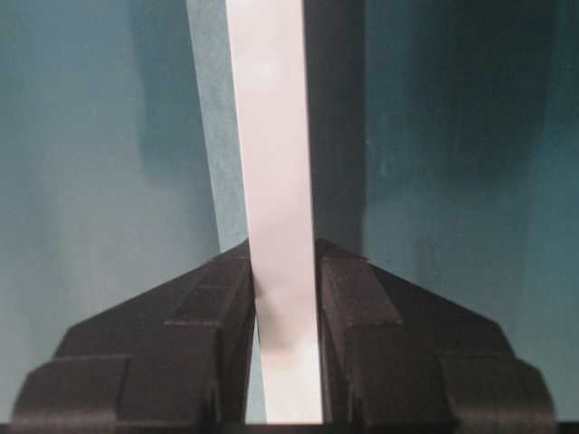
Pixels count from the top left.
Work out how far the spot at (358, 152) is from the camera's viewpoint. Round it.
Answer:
17 centimetres
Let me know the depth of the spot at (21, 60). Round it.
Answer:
16 centimetres
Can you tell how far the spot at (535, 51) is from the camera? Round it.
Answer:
15 centimetres
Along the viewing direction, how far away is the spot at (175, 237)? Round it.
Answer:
18 centimetres
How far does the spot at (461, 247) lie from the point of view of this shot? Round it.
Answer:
18 centimetres
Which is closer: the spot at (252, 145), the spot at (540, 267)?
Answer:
the spot at (252, 145)
